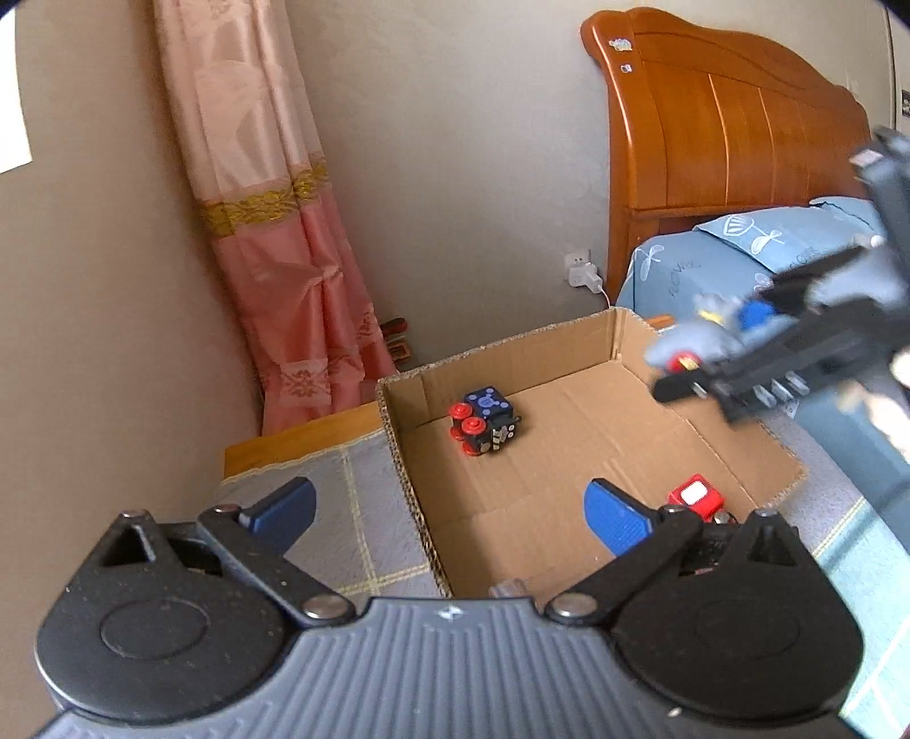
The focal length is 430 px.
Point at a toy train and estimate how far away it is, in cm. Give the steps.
Position in the image: (484, 422)
Endpoints: (463, 397), (501, 446)
Span in pixels = √((501 − 463)² + (446 − 397)²) = 62 px
True span ≈ 5.4 cm
Depth = focal length × true span ÷ span in pixels = 430 × 5.4 ÷ 62 = 37.5 cm
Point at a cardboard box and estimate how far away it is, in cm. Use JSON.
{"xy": [494, 517], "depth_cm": 29.8}
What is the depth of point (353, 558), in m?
0.299
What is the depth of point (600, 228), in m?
1.114
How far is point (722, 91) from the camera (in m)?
0.785
